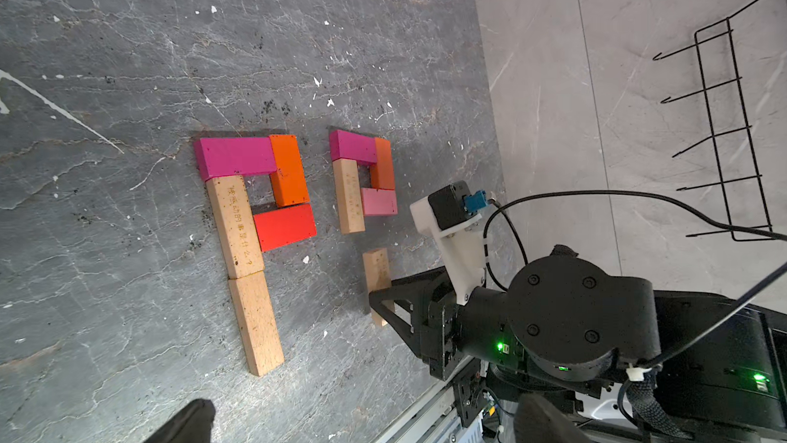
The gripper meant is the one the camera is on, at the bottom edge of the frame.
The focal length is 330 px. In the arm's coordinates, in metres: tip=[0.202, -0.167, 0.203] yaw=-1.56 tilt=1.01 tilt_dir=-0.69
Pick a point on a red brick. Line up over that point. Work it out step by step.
Red brick: pixel (285, 227)
Going straight down, the gripper lands at: (167, 362)
Gap right in the picture ≈ 0.074 m
Gap up in the picture ≈ 0.099 m
Picture right, in the arm's axes = (cos(yaw), sin(yaw)) = (cos(-1.56), sin(-1.56)) = (0.011, -1.000)
Picture up, in the arm's axes = (-sin(yaw), cos(yaw)) = (1.000, 0.011)
Move = gap right × picture right + gap up × picture up = 0.074 × (0.011, -1.000) + 0.099 × (1.000, 0.011) = (0.100, -0.073) m
Target = tip + move = (0.202, -0.167) + (0.100, -0.073) = (0.302, -0.240) m
Distance to move = √(0.100² + (-0.073)²) = 0.124 m
Lined up before the move (within 0.02 m)? 0.124 ≥ 0.02, so no
